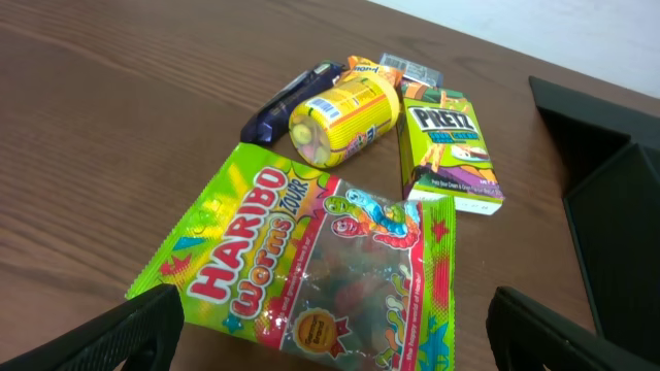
Is the packet near (307, 264) positioned less than 7 in from the arm's fingertips? -> Yes
How far do I shift left or right to line up with the box near (446, 158) in inches? -> 3.8 right
tcp to the box near (446, 158) along the approach axis, how far
(Unit: inches) Just the number. -> 7.6
